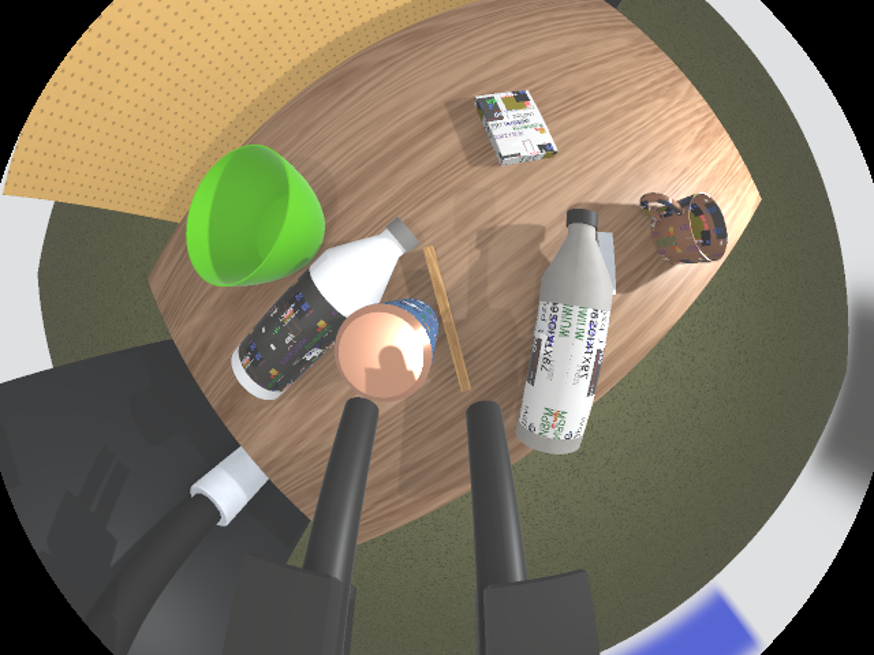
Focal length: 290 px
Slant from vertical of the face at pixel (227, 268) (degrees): 6°
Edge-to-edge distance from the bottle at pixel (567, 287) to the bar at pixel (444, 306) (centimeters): 5.1 cm
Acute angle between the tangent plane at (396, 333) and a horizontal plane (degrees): 0°
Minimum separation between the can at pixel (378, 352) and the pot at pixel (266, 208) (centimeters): 8.2 cm
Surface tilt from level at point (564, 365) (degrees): 27°
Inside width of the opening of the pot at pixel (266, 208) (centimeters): 11.6 cm
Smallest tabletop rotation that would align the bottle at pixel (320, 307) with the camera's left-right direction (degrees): 39°
